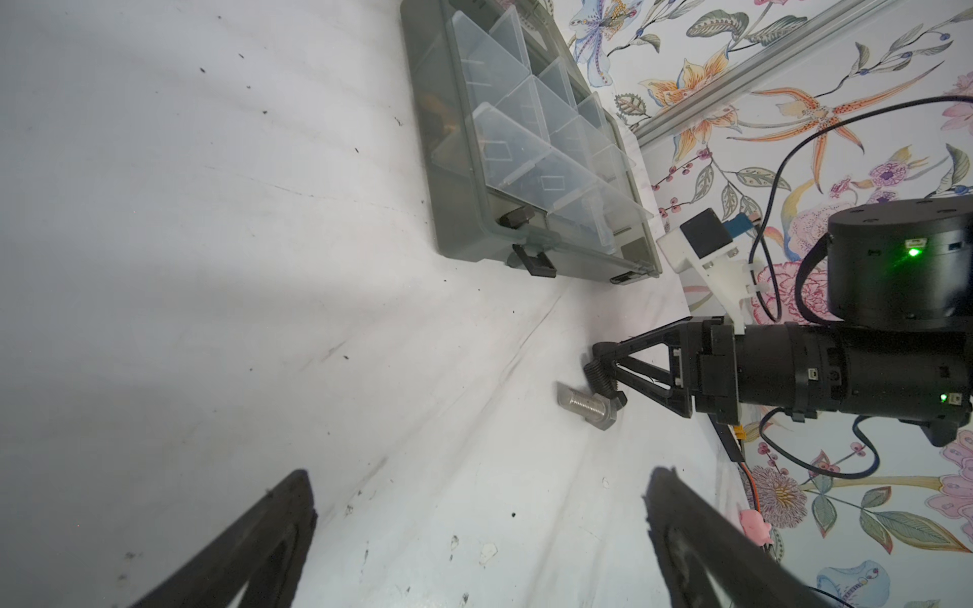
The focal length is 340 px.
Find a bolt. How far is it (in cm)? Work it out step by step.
Pixel: (593, 408)
Opposite edges: (558, 387), (615, 420)
Span in pixels = √((615 - 558)² + (420 - 387)²) = 66 px
Actual span ≈ 5.3 cm
Depth = focal length × actual span / span in pixels = 340 × 5.3 / 66 = 27.3 cm
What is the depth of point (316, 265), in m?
0.158
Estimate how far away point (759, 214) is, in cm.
63.6
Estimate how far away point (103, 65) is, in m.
0.122
